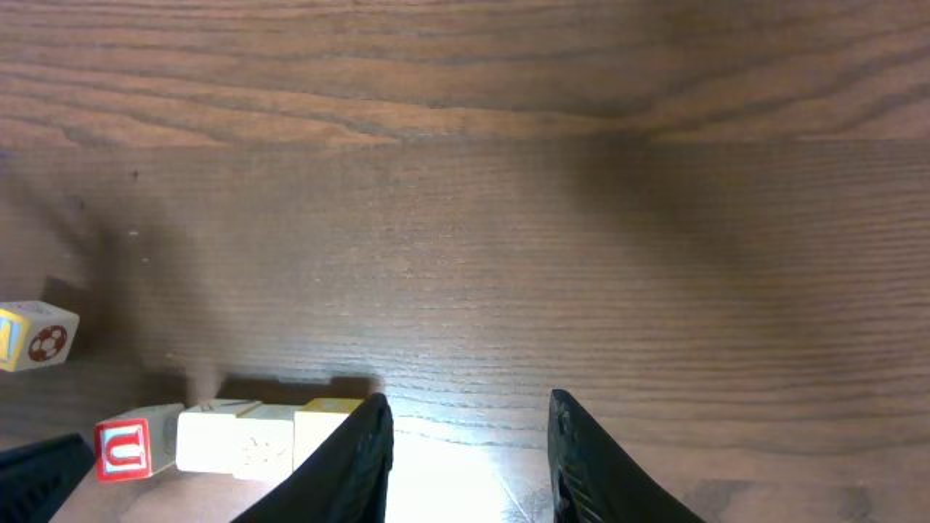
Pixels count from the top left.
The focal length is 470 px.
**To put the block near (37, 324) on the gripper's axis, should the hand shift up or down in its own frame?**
Down.

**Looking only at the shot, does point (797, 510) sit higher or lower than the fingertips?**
Lower.

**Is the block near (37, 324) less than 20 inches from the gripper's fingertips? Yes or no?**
Yes.

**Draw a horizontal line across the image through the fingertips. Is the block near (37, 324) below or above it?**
Above.

